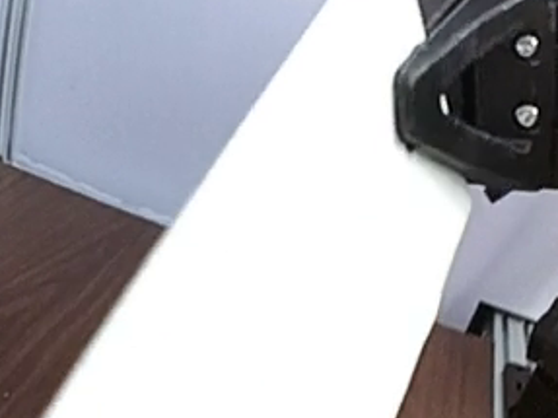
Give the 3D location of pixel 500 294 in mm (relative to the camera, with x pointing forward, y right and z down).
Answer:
(798, 281, 111)

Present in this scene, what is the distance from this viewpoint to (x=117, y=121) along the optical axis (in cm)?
84.7

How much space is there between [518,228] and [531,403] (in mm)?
251

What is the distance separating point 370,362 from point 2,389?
0.46 m

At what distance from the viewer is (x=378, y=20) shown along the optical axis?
136 millimetres

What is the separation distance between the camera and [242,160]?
9.9 cm

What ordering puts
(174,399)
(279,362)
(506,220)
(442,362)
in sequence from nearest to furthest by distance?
(174,399), (279,362), (442,362), (506,220)

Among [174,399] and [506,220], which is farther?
[506,220]

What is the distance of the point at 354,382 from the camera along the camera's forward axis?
0.13 m

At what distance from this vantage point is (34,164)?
0.91 m

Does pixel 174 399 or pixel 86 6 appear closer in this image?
pixel 174 399

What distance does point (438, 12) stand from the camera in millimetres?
174

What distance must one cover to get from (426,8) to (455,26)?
0.061 feet

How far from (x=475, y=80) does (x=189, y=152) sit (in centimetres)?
66.8

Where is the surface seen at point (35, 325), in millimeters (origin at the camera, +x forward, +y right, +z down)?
(583, -229, 111)

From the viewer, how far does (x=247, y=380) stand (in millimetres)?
101

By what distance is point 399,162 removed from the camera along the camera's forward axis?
148 mm

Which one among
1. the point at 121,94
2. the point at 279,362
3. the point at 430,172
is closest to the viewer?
the point at 279,362

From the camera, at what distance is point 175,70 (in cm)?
80.0

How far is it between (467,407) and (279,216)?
0.58 metres

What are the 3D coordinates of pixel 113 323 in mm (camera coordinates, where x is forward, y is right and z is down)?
(80, -21, 15)

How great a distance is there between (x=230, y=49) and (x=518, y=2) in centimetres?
62.7
